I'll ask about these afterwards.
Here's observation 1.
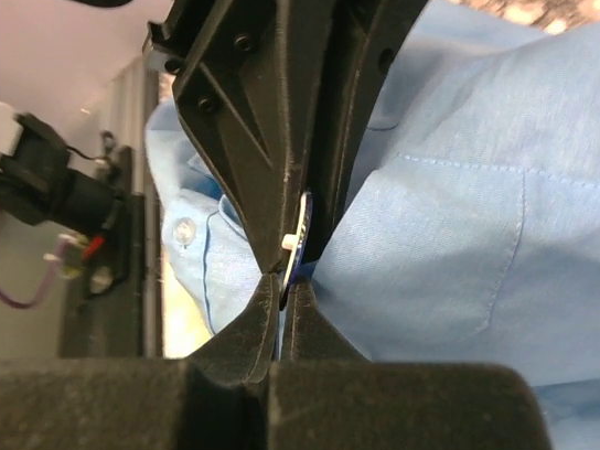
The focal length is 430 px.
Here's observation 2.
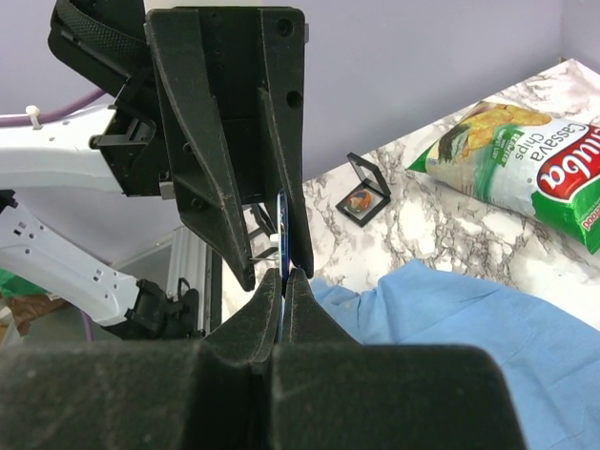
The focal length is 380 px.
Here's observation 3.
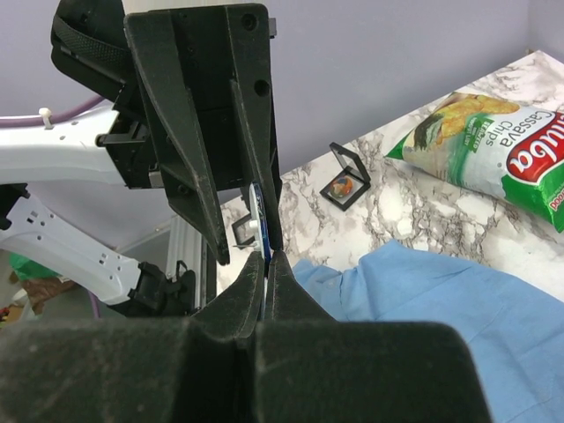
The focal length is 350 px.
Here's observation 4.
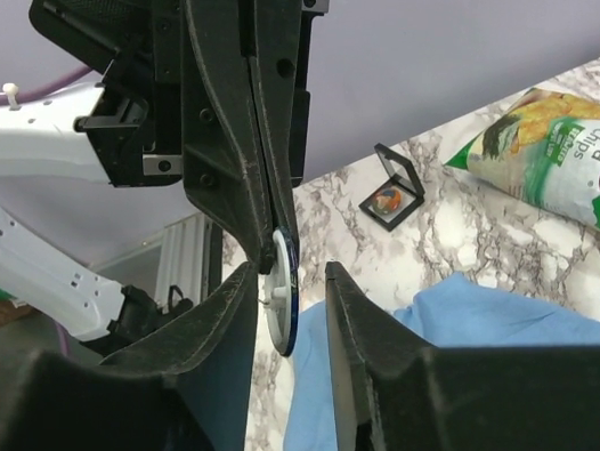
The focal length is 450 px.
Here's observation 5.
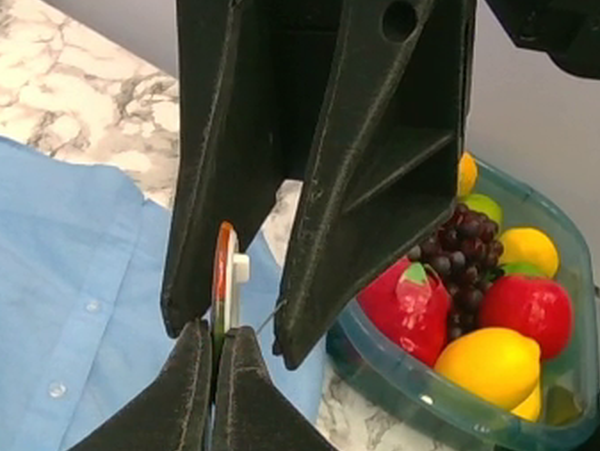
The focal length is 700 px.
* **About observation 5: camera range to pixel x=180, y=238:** 16.8 cm.
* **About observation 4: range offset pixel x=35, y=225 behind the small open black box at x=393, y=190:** 18.0 cm.
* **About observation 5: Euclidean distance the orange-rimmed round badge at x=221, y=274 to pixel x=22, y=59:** 64.8 cm.
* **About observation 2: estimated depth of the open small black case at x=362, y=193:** 64.0 cm.
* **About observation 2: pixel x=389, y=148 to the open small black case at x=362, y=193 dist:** 12.1 cm.
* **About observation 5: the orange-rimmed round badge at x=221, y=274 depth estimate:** 15.6 cm.
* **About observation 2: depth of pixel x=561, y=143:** 43.5 cm.
